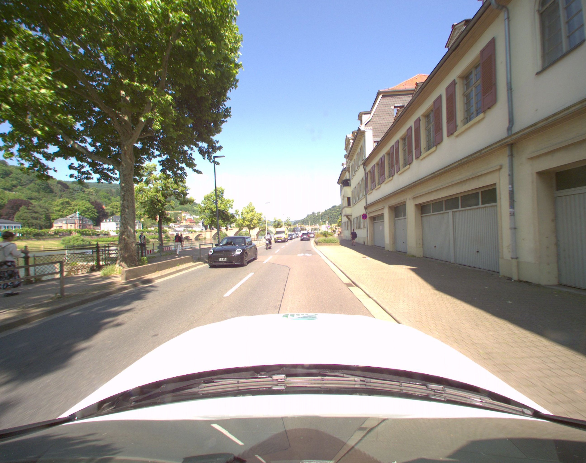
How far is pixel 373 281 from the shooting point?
6407mm

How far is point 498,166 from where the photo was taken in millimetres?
6439

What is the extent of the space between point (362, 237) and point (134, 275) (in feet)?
68.3

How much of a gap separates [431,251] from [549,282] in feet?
17.6

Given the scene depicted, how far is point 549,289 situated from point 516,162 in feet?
10.8

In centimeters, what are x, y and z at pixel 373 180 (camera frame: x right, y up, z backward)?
(657, 419, -1884)

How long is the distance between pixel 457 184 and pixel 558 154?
337cm

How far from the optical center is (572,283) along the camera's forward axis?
5066 millimetres

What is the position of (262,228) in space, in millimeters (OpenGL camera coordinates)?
(-8983, 390, -56530)

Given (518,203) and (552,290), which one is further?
(518,203)

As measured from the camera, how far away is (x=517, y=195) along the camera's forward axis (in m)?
5.93

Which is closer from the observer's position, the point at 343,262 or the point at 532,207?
the point at 532,207

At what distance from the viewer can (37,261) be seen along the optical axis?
4.90 metres

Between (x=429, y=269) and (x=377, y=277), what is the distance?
8.26 feet

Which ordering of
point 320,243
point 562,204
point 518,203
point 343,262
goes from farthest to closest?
point 320,243, point 343,262, point 518,203, point 562,204

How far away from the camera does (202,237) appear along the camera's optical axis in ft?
95.7

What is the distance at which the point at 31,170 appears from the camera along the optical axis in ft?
32.4

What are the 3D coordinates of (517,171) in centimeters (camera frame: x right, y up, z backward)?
(594, 156, -590)

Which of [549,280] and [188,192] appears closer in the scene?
[549,280]

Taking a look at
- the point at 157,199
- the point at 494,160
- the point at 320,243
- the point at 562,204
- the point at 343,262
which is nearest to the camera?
the point at 562,204

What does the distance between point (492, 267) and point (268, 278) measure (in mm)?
7386

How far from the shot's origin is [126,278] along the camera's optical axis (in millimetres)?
7118

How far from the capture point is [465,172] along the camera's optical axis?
787 centimetres
